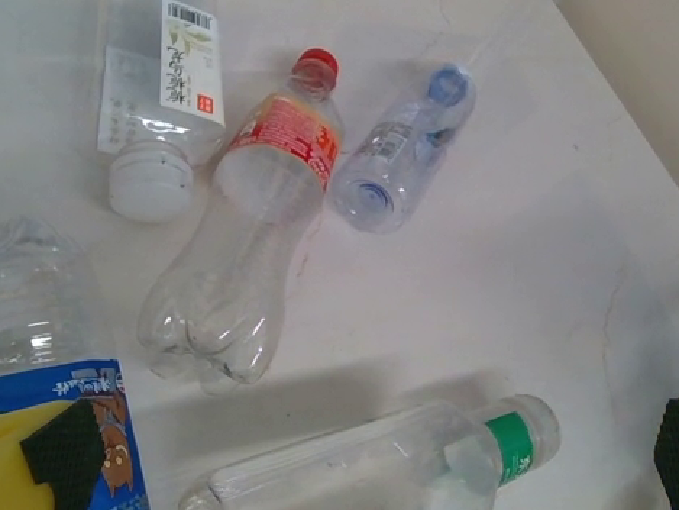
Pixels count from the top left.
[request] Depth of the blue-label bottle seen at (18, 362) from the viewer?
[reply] 219 mm
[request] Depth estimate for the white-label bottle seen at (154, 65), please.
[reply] 303 mm
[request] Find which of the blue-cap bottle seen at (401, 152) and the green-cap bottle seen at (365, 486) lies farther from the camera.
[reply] the blue-cap bottle
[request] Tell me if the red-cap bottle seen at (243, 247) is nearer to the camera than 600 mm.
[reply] yes
